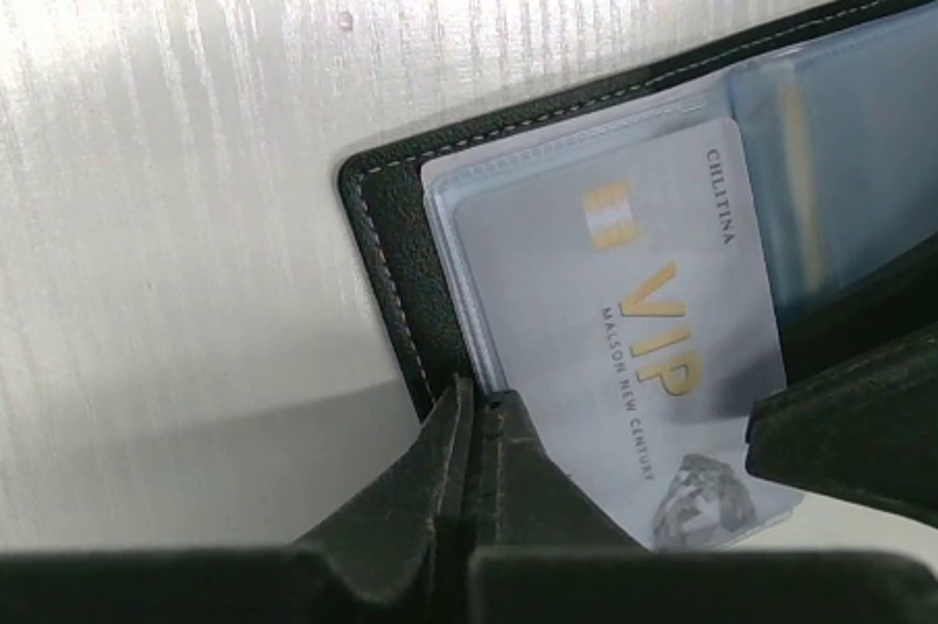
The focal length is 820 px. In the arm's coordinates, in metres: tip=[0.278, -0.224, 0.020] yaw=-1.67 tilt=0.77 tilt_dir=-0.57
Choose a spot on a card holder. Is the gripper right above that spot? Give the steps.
Card holder: at (380, 183)
Spot straight below the gripper: (478, 397)
Error right in the picture ≈ -0.018 m
Error up in the picture ≈ 0.040 m
Picture right, in the arm's axes = (cos(yaw), sin(yaw)) = (cos(-1.67), sin(-1.67)) = (-0.099, -0.995)
Picture up, in the arm's axes = (-sin(yaw), cos(yaw)) = (0.995, -0.099)
Move = error right * picture right + error up * picture up = -0.018 * (-0.099, -0.995) + 0.040 * (0.995, -0.099) = (0.042, 0.014) m
Goal = tip + move = (0.278, -0.224) + (0.042, 0.014) = (0.320, -0.210) m
Length of the move = sqrt(0.042^2 + 0.014^2) = 0.044 m
Lined up (within 0.02 m)? 0.044 >= 0.02, so no
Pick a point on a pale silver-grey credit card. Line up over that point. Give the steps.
Pale silver-grey credit card: at (611, 280)
Spot straight below the gripper: (478, 397)
Error right in the picture ≈ 0.023 m
Error up in the picture ≈ 0.022 m
Picture right, in the arm's axes = (cos(yaw), sin(yaw)) = (cos(-1.67), sin(-1.67)) = (-0.099, -0.995)
Picture up, in the arm's axes = (-sin(yaw), cos(yaw)) = (0.995, -0.099)
Move = error right * picture right + error up * picture up = 0.023 * (-0.099, -0.995) + 0.022 * (0.995, -0.099) = (0.020, -0.025) m
Goal = tip + move = (0.278, -0.224) + (0.020, -0.025) = (0.298, -0.249) m
Length of the move = sqrt(0.020^2 + (-0.025)^2) = 0.032 m
Already lined up (within 0.02 m)? 0.032 >= 0.02, so no
